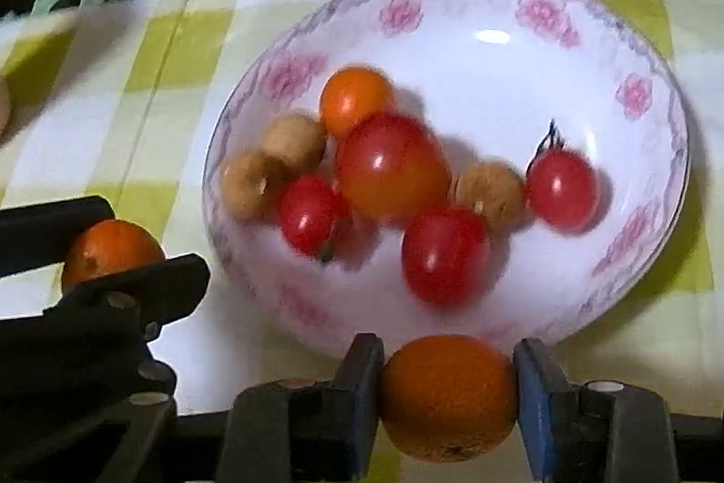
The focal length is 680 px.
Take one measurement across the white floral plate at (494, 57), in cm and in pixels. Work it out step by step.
Actual span ≈ 18.2 cm
Edges: (205, 169), (688, 153)
Span in pixels = √((688 - 205)² + (169 - 153)²) = 483 px
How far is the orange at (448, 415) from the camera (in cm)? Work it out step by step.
Actual span ≈ 2.5 cm
Edges: (448, 335), (448, 461)
Span in pixels = 461 - 335 = 126 px
Depth = focal length · actual span / span in pixels = 680 · 2.5 / 126 = 13.5 cm
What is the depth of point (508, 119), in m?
0.28
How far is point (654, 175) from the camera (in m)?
0.24
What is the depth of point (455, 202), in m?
0.24
